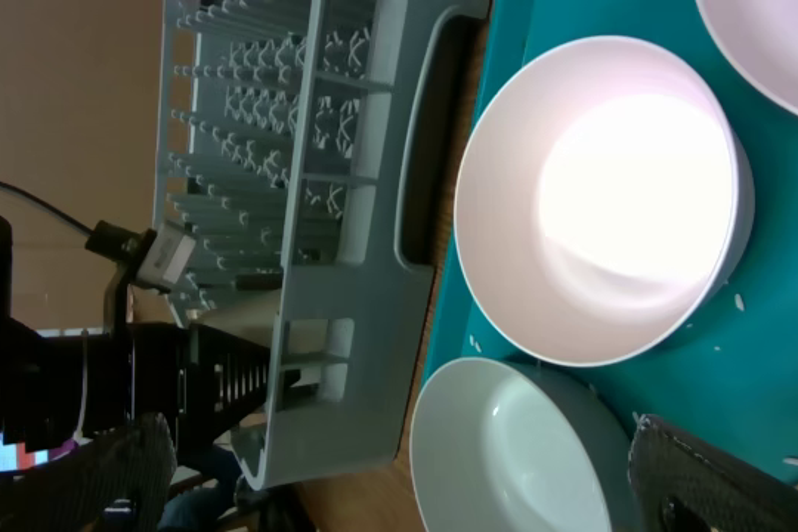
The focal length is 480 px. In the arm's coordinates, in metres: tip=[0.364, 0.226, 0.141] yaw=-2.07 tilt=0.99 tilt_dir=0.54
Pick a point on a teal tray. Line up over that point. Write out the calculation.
Teal tray: pixel (773, 393)
Going straight down, the gripper lands at: (706, 358)
Offset right in the picture: about 0.022 m
Offset up in the picture: about -0.010 m
Picture right, in the arm's axes = (cos(yaw), sin(yaw)) = (cos(-2.07), sin(-2.07)) = (-0.479, -0.878)
Picture up, in the arm's axes = (-sin(yaw), cos(yaw)) = (0.878, -0.479)
Move = offset right * picture right + offset up * picture up = 0.022 * (-0.479, -0.878) + (-0.010) * (0.878, -0.479) = (-0.019, -0.015) m
Goal = tip + move = (0.364, 0.226) + (-0.019, -0.015) = (0.345, 0.211) m
Distance to move = sqrt((-0.019)^2 + (-0.015)^2) = 0.024 m
Lined up to begin with (within 0.02 m)? 0.024 >= 0.02, so no
